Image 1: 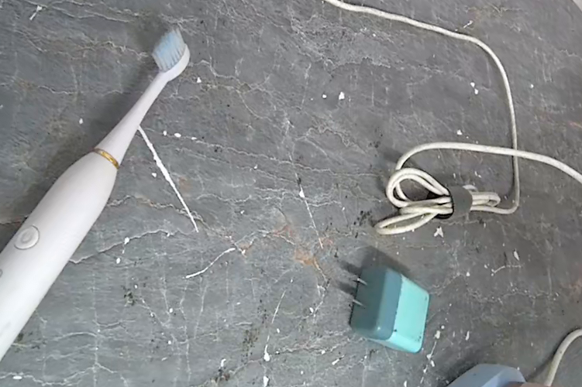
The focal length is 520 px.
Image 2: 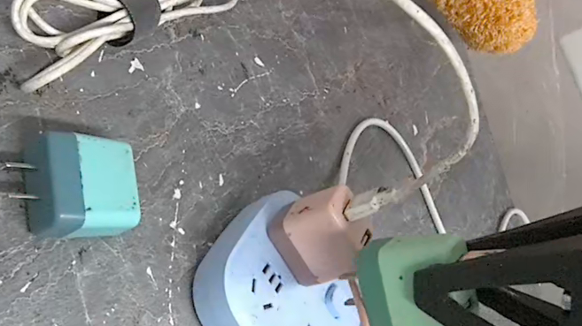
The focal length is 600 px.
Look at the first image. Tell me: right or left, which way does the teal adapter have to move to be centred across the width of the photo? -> left
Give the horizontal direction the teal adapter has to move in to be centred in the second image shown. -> right
